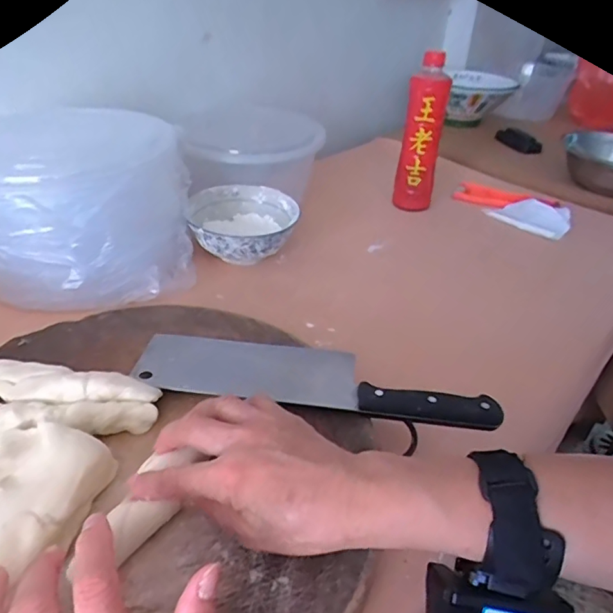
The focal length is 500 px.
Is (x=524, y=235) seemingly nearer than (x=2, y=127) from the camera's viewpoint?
No

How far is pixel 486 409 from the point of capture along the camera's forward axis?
391mm

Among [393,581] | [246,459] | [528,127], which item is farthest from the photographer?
[528,127]

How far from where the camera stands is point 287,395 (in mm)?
397

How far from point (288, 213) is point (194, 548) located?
460 mm

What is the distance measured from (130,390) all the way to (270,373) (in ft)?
0.365

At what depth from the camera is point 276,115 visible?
817mm

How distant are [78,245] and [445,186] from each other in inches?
24.33

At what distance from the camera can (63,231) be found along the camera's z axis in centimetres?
49.6

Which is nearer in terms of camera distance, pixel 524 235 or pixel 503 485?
pixel 503 485

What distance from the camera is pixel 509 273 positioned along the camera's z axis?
916mm

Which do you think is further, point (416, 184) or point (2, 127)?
point (416, 184)

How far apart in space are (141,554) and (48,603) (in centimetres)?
8.1

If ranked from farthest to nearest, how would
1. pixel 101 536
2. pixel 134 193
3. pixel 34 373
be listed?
pixel 134 193
pixel 34 373
pixel 101 536

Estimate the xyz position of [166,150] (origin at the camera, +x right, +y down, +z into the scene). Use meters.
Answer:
(-0.156, -0.174, 0.561)

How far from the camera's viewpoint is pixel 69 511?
296 mm

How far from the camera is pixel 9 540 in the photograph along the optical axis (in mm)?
269

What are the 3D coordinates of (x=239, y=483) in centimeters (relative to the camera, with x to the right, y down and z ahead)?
(-3.6, 9.5, 27.1)

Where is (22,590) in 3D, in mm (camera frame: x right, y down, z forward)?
(-127, 128, 226)

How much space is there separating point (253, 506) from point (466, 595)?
0.126 meters

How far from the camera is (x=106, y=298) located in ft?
1.823

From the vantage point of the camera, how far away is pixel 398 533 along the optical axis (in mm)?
266

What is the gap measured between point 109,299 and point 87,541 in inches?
14.07
